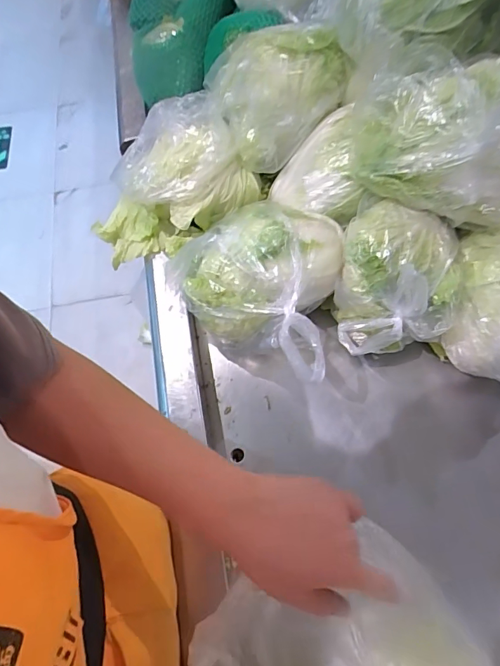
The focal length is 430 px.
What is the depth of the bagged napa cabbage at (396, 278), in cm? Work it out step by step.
Endpoints: (387, 200), (387, 353)
Physical size ≈ 19.1 cm
Size in pixels = 353 - 200 = 153 px
Depth = focal length × physical size / size in pixels = 430 × 19.1 / 153 = 53.7 cm
